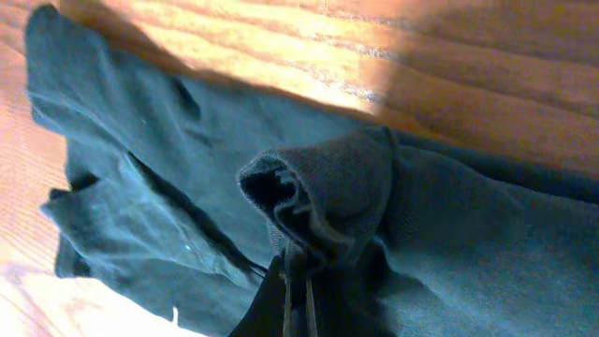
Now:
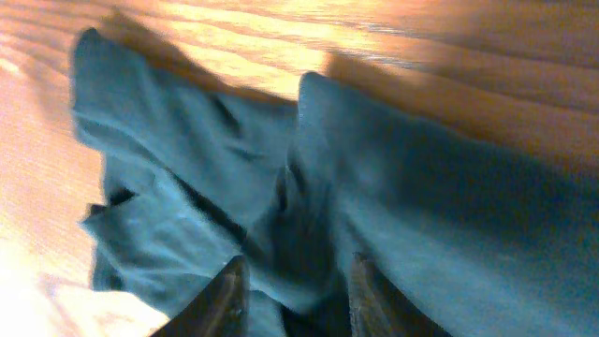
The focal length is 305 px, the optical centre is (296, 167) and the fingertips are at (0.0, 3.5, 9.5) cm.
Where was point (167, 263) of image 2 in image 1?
[131, 248]
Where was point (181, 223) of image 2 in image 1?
[144, 207]
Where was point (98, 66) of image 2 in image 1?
[54, 45]
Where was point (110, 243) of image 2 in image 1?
[73, 229]
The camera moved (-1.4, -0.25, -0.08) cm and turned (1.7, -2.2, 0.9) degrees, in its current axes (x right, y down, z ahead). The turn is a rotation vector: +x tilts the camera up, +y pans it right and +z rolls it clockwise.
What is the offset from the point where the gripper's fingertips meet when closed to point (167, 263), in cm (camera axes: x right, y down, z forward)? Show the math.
In image 1: (131, 248)
Lens distortion: small
Corrected for the turn = (131, 248) rotated by (-1.7, 2.2, -0.9) degrees = (146, 259)
Shift in x = 146 − 167 = -21 px
Pixels from centre = 146 − 296 = -150 px
Depth = (focal length × move right − pixels from centre × move ahead) ÷ shift = (305 × (-1.4) − (-150) × (-0.08)) ÷ (-21) = (-427 − 12) ÷ (-21) = -439 ÷ (-21) = 20.9 cm
Right of the camera ≈ -9.0 cm
Down from the camera ≈ 6.7 cm
Offset = (right, down, depth) − fingertips = (-9.0, 6.7, 20.9) − (0.0, 3.5, 9.5) = (-9.0, 3.2, 11.4) cm
Would closing now pinch that exact spot? no
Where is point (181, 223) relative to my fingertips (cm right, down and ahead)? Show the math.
In image 1: (144, 207)
Lens distortion: small
Corrected for the turn = (144, 207) rotated by (-1.7, 2.2, -0.9) degrees = (158, 218)
Shift in x = 158 − 181 = -23 px
Pixels from centre = 158 − 296 = -138 px
Depth = (focal length × move right − pixels from centre × move ahead) ÷ shift = (305 × (-1.4) − (-138) × (-0.08)) ÷ (-23) = (-427 − 11.04) ÷ (-23) = -438.04 ÷ (-23) = 19.0 cm
Right of the camera = (x − centre x) × depth ÷ focal length = (181 − 296) × 19.0 ÷ 305 = -7.2 cm
Down from the camera = (y − centre y) × depth ÷ focal length = (223 − 167) × 19.0 ÷ 305 = 3.5 cm
Offset = (right, down, depth) − fingertips = (-7.2, 3.5, 19.0) − (0.0, 3.5, 9.5) = (-7.2, 0.0, 9.5) cm
Would closing now pinch that exact spot? no
